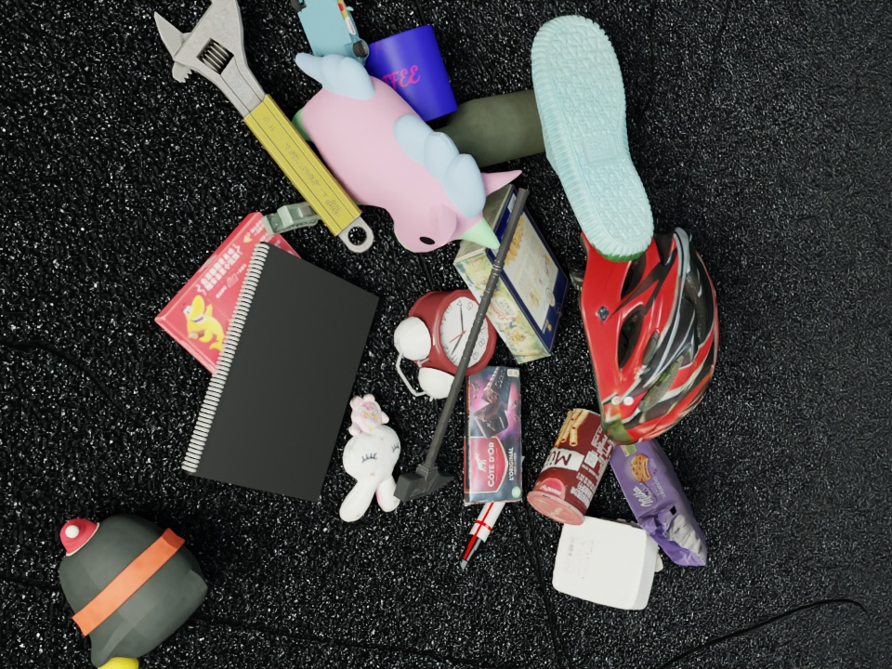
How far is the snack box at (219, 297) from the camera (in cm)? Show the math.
Edge pixels: (282, 236), (181, 346)
True span: about 13.3 cm
Span in the image = sqrt((282 - 181)^2 + (346 - 236)^2) = 149 px
Focal length: about 850 px
Depth = focal length * true span / span in the image = 850 * 13.3 / 149 = 75.9 cm
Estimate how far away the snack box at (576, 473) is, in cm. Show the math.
Edge pixels: (598, 415), (549, 518)
True span: about 13.5 cm
Span in the image = sqrt((598 - 549)^2 + (518 - 415)^2) = 114 px
Depth = focal length * true span / span in the image = 850 * 13.5 / 114 = 100.7 cm
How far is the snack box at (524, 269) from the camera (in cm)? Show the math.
Edge pixels: (507, 185), (518, 363)
True span: about 19.5 cm
Span in the image = sqrt((518 - 507)^2 + (363 - 185)^2) = 178 px
Depth = focal length * true span / span in the image = 850 * 19.5 / 178 = 93.1 cm
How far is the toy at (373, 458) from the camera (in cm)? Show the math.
Edge pixels: (369, 393), (361, 517)
True span: about 12.3 cm
Span in the image = sqrt((369 - 361)^2 + (517 - 393)^2) = 124 px
Depth = focal length * true span / span in the image = 850 * 12.3 / 124 = 84.3 cm
